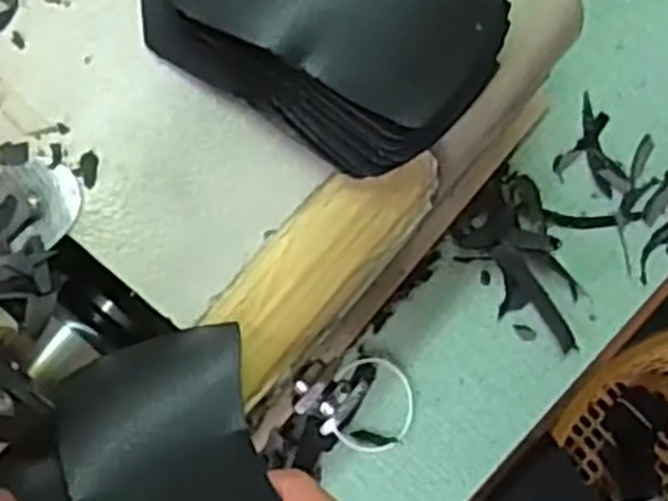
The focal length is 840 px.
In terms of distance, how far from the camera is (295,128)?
0.339 metres

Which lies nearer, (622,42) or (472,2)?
(472,2)

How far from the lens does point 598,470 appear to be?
1179mm

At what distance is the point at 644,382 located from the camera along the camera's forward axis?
125.1 cm

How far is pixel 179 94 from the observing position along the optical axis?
1.130ft

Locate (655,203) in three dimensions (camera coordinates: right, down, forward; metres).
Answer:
(0.190, -0.027, 0.499)

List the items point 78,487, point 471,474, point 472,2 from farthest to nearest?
point 471,474 > point 472,2 > point 78,487

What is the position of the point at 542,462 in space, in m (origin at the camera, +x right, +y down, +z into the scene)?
(0.141, 0.144, 0.557)

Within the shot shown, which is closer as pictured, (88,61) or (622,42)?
(88,61)

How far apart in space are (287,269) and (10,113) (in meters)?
0.126

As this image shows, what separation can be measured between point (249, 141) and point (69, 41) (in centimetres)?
8.2

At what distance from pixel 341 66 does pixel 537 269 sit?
22.1cm

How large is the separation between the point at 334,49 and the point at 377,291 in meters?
0.180

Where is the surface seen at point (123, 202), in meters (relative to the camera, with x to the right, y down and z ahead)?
(-0.084, -0.019, 0.339)

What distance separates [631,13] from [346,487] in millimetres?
326

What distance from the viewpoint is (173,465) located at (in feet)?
1.001

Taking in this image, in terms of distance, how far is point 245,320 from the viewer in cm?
33.7

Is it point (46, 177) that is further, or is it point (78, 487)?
point (46, 177)

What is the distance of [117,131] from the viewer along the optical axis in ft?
1.124

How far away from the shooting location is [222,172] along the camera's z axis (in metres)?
0.342

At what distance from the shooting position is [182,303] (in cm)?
33.6

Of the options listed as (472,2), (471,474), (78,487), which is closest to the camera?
(78,487)

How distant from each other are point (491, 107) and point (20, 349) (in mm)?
219
